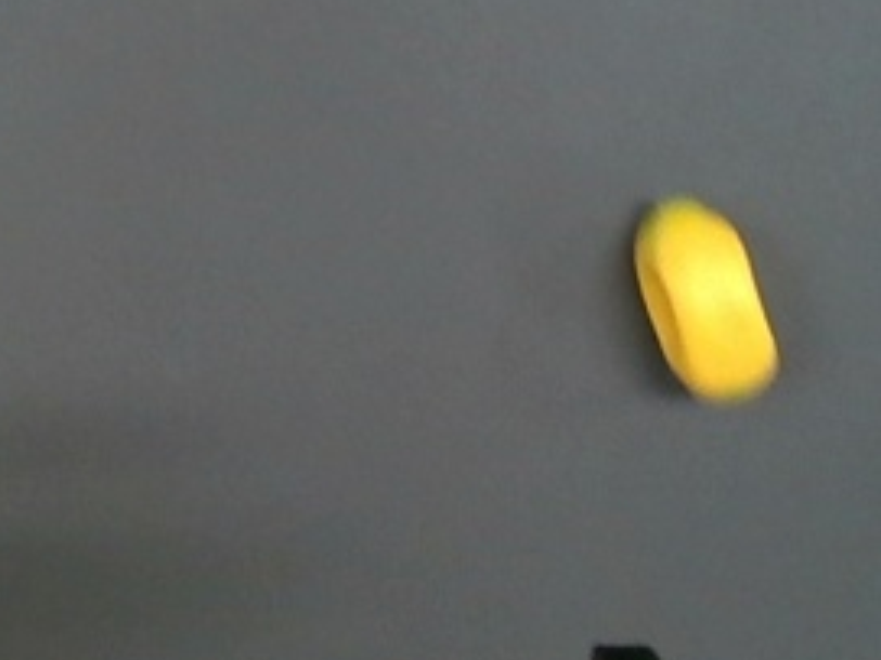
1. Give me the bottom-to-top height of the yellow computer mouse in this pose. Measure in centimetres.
It's 5.1 cm tall.
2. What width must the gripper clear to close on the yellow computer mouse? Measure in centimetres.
About 4.6 cm.
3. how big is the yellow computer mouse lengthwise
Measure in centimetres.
It's 8.7 cm long.
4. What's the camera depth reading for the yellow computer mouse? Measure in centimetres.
That's 51.0 cm.
